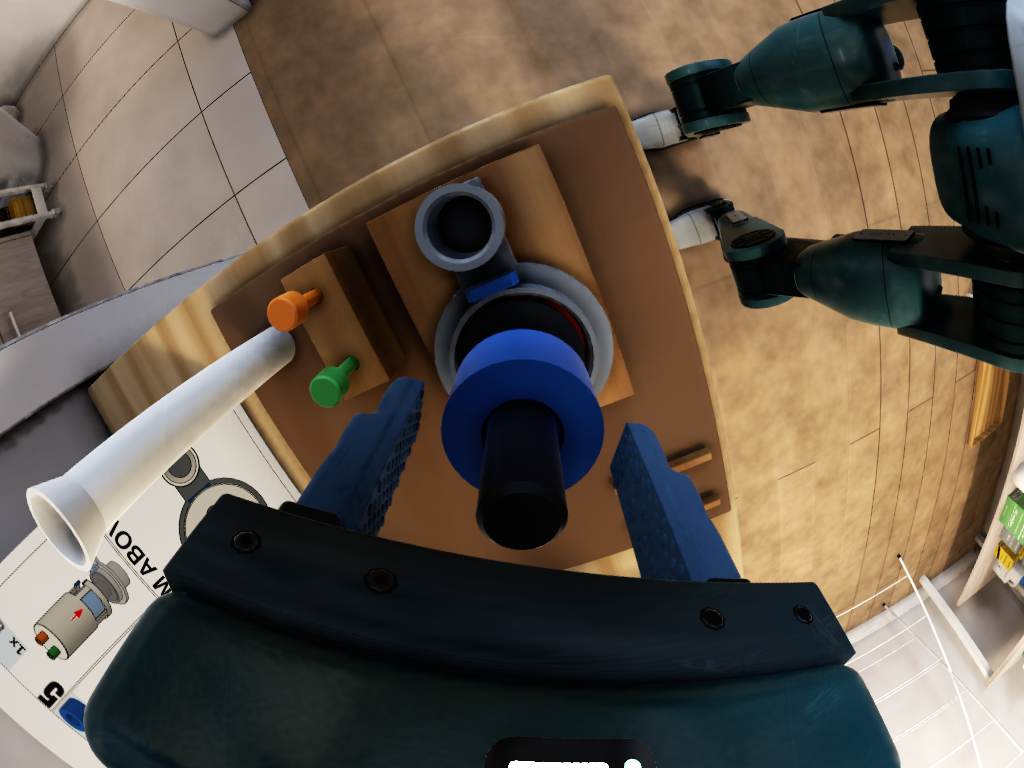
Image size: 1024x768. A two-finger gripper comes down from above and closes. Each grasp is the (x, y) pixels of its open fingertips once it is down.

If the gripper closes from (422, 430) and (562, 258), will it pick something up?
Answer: No

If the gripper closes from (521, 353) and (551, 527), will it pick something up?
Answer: Yes

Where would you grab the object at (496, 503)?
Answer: [[432, 420], [610, 465]]

